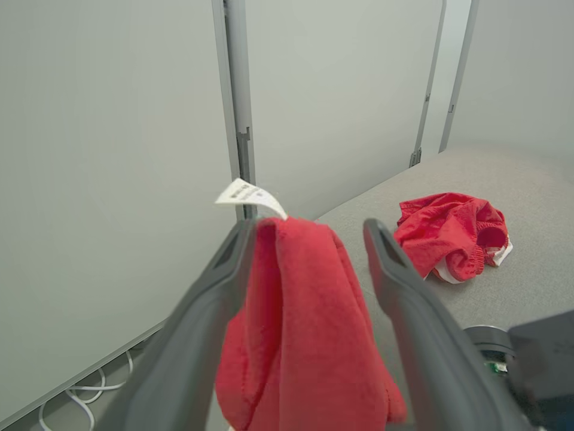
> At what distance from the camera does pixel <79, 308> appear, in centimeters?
60.1 cm.
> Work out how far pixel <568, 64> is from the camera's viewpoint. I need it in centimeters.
89.5 cm.
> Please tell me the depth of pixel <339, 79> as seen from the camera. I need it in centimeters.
87.9 cm.
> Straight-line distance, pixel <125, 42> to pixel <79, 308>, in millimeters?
499 mm.
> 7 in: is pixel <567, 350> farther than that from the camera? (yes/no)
No.
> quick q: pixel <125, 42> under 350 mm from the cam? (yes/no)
No.
